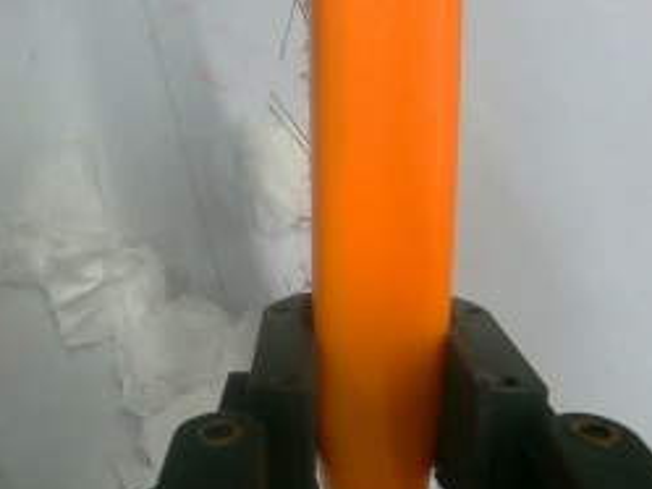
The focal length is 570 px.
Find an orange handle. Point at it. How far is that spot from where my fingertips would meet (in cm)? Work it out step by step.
Where the fingertips would meet: pixel (366, 343), depth ~ 11.2 cm
Orange handle: pixel (386, 40), depth ~ 7.8 cm
Forward = object depth - fingertip depth = 7.8 - 11.2 = -3.4 cm
Right of the fingertips ~ 0.0 cm
Down from the fingertips ~ -4.4 cm
Total distance = sqrt(forward**2 + right**2 + down**2) = sqrt((-3.4)**2 + 0.0**2 + (-4.4)**2) = 5.6 cm
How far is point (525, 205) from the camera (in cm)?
25.3
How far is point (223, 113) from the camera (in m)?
0.243
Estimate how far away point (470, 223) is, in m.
0.247
